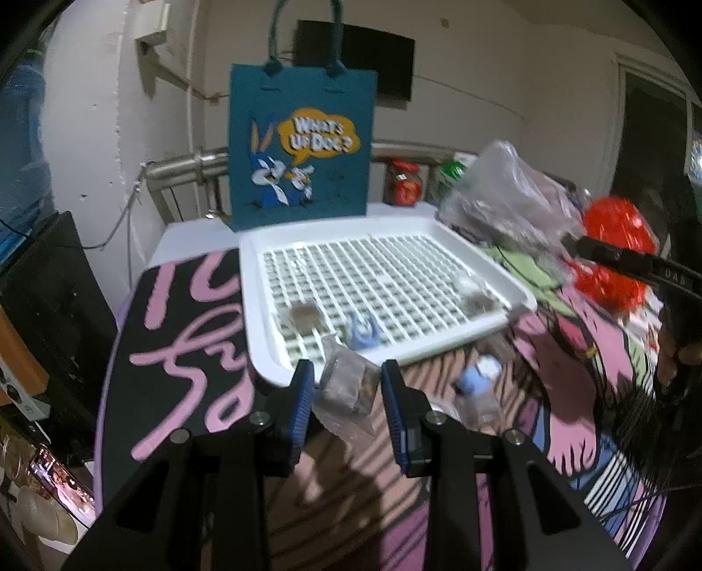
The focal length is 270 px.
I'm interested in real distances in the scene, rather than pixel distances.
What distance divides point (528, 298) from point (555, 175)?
107.9 centimetres

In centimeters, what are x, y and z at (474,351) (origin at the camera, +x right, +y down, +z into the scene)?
(13.0, 5.6, 25.1)

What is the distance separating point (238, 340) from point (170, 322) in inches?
3.60

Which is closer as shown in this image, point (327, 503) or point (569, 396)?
point (327, 503)

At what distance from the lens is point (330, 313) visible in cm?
26.7

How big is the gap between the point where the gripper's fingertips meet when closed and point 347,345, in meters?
0.10

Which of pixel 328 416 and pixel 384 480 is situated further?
pixel 384 480

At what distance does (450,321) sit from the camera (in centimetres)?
26.8

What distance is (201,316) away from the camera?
261mm

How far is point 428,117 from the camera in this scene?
1549mm

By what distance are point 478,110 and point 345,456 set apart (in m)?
2.42

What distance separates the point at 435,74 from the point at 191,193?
1.76 metres

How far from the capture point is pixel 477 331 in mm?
223

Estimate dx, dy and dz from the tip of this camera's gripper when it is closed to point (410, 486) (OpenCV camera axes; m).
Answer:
(0.043, 0.095, 0.017)

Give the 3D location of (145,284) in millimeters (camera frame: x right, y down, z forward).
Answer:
(-279, -17, 294)

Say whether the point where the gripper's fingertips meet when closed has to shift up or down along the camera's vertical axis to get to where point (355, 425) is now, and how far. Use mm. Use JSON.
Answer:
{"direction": "down", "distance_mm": 23}

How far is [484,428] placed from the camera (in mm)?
182

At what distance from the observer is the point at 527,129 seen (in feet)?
5.86

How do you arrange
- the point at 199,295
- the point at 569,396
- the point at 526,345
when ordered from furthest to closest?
the point at 199,295
the point at 526,345
the point at 569,396

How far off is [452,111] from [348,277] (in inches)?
79.17

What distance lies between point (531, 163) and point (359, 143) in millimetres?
2454

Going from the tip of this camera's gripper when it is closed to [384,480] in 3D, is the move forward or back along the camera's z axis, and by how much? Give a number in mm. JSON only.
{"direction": "forward", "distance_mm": 21}

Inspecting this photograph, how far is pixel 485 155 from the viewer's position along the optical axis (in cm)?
41.7

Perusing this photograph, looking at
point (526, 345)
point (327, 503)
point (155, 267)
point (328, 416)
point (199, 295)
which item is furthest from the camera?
point (155, 267)

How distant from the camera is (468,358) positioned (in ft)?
0.80

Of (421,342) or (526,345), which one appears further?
(526,345)

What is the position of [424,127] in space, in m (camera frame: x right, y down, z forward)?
(0.549, -1.206, 1.594)
